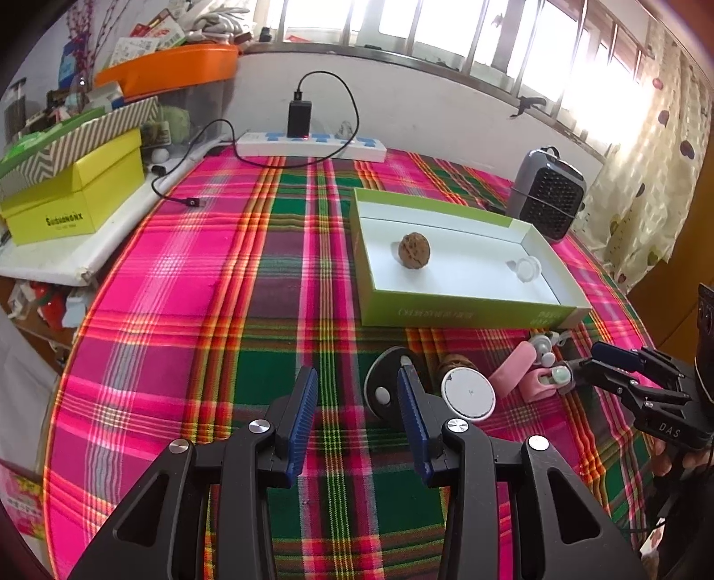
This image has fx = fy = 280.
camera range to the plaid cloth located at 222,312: 17.7 cm.
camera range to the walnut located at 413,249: 22.4 cm.
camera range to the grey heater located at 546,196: 29.7 cm.
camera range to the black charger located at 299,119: 36.9 cm.
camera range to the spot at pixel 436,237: 28.4 cm.
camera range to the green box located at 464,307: 18.1 cm.
